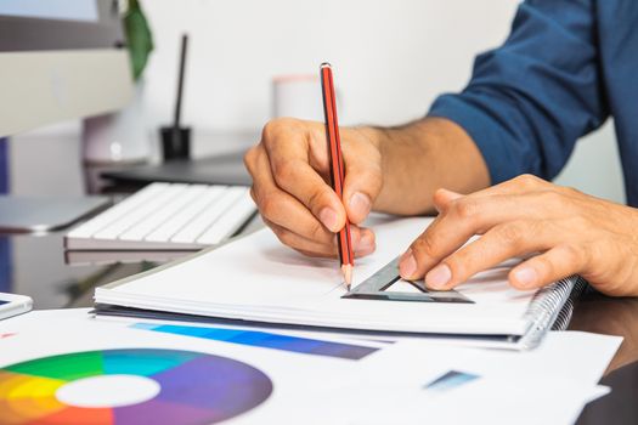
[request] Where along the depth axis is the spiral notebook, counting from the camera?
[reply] around 88.9 cm
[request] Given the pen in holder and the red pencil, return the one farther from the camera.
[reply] the pen in holder
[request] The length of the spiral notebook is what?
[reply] around 30.6 cm
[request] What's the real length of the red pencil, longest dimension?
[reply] around 15.2 cm
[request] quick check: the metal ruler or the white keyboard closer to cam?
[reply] the metal ruler
